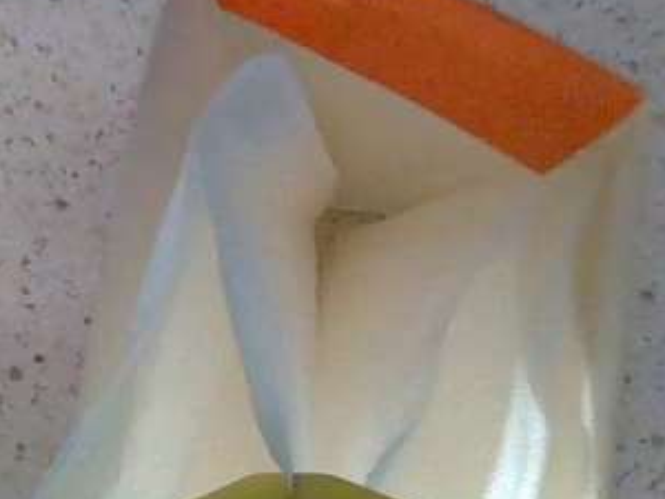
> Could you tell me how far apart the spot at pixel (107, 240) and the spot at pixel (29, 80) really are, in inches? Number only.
1.8
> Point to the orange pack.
(402, 45)
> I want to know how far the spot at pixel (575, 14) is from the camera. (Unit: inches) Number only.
9.2
